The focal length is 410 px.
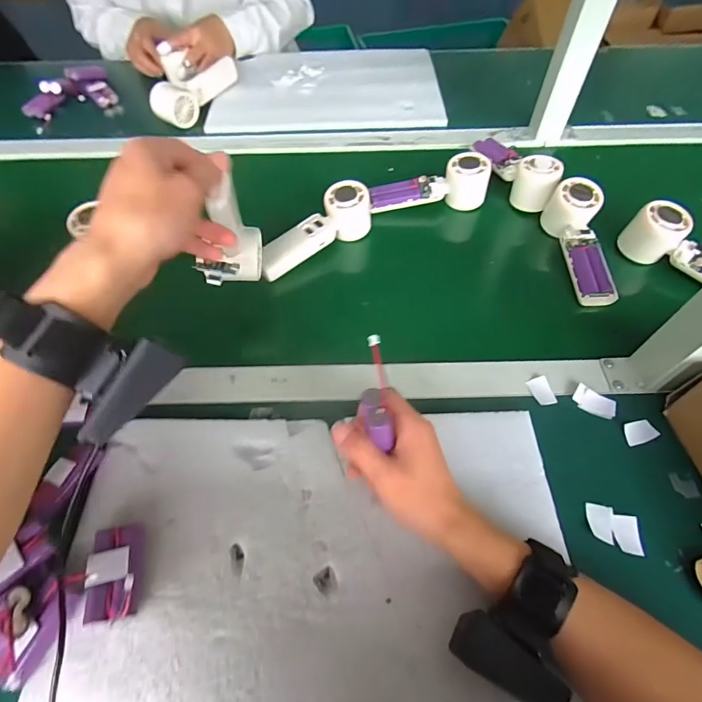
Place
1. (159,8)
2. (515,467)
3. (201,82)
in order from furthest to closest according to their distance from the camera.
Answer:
(159,8)
(201,82)
(515,467)

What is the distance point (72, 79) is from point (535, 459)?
976mm

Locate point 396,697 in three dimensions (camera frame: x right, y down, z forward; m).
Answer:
(0.031, 0.237, 0.278)

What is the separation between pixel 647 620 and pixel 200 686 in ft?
1.004

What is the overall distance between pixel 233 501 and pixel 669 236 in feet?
1.841

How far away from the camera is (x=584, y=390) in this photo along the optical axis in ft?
1.333

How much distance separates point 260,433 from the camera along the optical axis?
39.0 cm

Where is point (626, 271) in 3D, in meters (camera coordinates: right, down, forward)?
(0.363, -0.104, 0.537)

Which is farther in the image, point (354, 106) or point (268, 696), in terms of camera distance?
point (354, 106)

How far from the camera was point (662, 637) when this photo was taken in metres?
0.258

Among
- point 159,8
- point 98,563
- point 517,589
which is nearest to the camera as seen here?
point 517,589

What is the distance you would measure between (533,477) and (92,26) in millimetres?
1203

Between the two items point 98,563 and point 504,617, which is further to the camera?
point 98,563

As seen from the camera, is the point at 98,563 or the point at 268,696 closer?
the point at 268,696

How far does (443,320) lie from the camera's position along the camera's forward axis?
2.029ft

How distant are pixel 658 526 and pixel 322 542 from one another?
0.280m

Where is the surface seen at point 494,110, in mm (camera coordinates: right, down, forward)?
(295, -496, 841)

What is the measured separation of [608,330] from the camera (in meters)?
0.481

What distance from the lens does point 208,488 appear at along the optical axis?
36.3 cm

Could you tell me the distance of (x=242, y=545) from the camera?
33.9 cm

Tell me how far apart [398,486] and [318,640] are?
129mm

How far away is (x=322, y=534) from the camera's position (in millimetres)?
339

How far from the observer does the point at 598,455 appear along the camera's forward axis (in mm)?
373
